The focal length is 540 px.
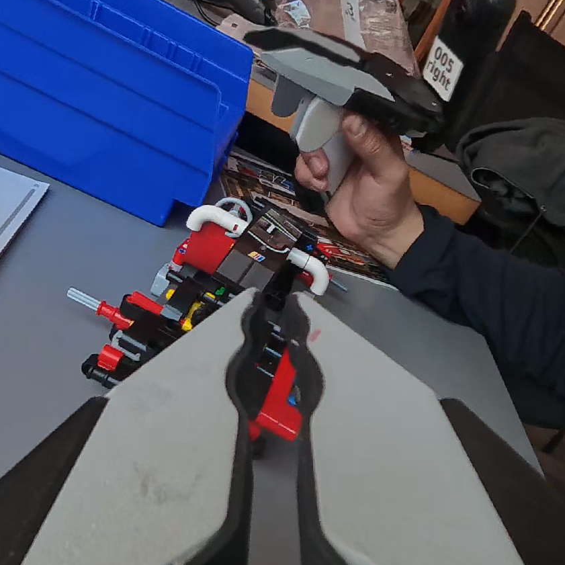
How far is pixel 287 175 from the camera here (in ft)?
1.996

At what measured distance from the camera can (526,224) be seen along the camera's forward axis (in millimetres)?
1095

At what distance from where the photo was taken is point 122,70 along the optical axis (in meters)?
0.322

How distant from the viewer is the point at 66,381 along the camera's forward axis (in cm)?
22.1

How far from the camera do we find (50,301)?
260mm

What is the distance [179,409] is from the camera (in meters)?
0.090

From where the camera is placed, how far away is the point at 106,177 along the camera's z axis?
359 mm

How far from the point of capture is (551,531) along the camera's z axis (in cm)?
6.9
